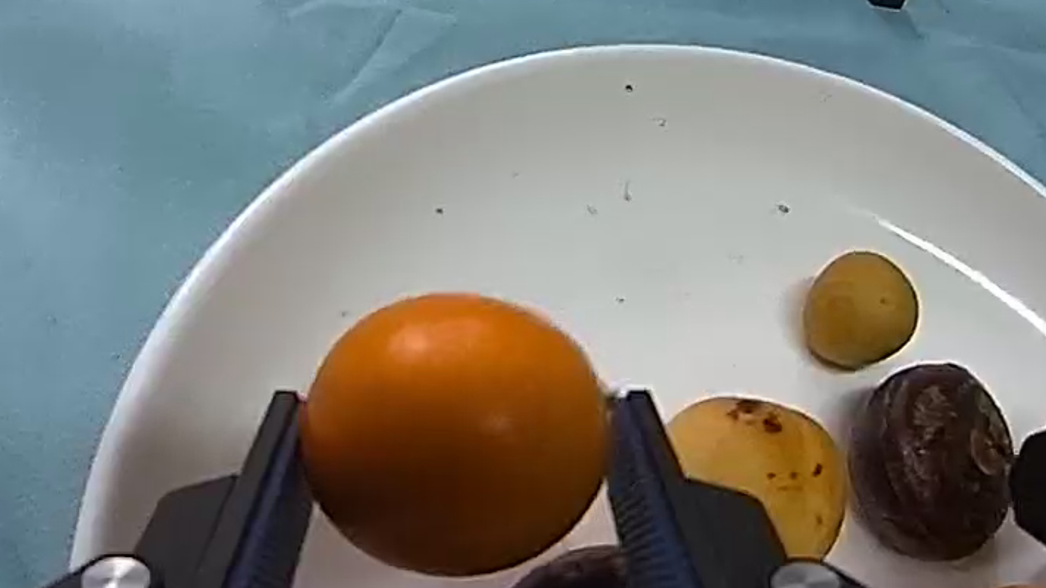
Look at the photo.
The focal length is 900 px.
Query: how wide would u say the orange fruit @ 452,420 is
I need it in centimetres.
Result: 3.7
Query: Based on this photo, what's the distance between the orange fruit @ 452,420 and the yellow-green fruit @ 860,320 (centimetres)?
Result: 11.8
Query: Which has the lower depth value, the orange fruit @ 452,420 or the white plate @ 647,195?
Result: orange fruit
